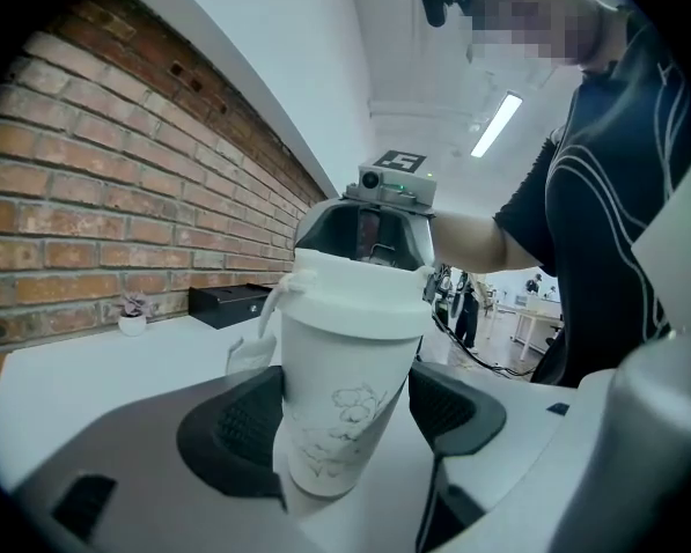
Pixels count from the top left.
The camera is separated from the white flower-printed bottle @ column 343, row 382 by 63 mm.
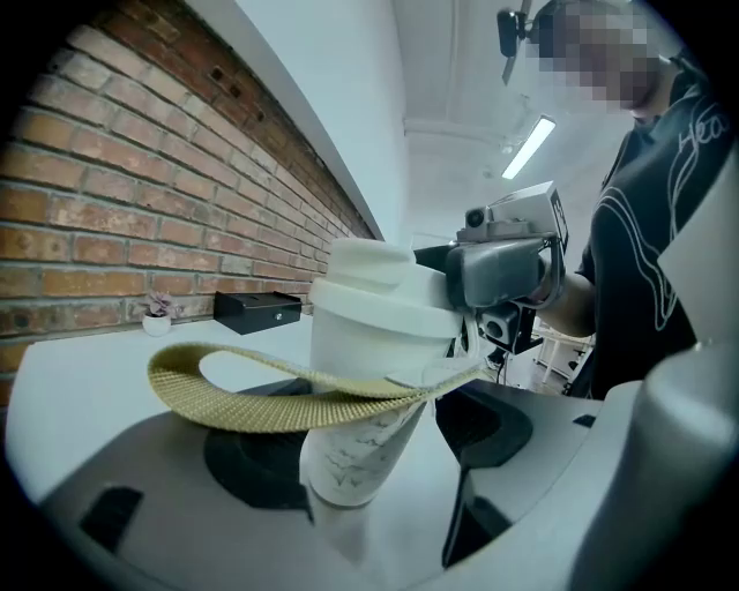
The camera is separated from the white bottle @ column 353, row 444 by 90 mm.
